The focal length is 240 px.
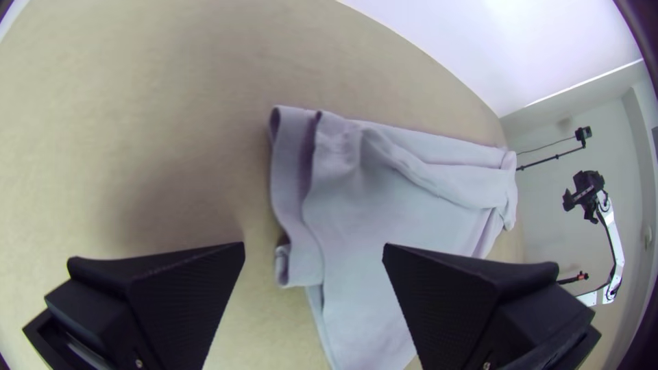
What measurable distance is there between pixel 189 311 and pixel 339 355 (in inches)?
4.56

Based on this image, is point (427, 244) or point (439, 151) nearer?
point (427, 244)

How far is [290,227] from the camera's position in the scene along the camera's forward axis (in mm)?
125

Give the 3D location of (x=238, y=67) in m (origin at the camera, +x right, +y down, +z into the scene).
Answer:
(-0.049, -0.077, 0.132)

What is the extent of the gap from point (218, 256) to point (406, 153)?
15.5cm

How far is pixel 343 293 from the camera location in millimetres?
136

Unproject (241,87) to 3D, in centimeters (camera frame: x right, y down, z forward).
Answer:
(-4.4, -6.2, 13.2)

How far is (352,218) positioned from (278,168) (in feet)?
0.178

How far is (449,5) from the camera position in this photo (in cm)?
24.2

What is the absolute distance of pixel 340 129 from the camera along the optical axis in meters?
0.146

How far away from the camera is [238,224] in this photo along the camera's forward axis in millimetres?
116

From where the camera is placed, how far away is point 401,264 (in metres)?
0.091

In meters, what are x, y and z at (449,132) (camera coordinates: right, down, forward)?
(0.196, -0.080, 0.296)

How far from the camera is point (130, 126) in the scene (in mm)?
91

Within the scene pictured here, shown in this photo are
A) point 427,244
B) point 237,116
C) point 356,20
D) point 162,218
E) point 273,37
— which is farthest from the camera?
point 356,20

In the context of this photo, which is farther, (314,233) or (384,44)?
(384,44)

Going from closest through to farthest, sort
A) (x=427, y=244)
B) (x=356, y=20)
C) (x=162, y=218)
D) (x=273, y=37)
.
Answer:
(x=162, y=218) → (x=273, y=37) → (x=427, y=244) → (x=356, y=20)

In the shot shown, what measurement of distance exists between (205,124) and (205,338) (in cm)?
10.3

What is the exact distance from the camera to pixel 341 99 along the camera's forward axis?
6.98 inches

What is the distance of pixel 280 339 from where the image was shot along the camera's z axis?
0.371 feet

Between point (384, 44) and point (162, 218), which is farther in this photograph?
point (384, 44)

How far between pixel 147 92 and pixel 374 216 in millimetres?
160

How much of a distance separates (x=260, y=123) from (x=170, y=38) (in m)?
0.088
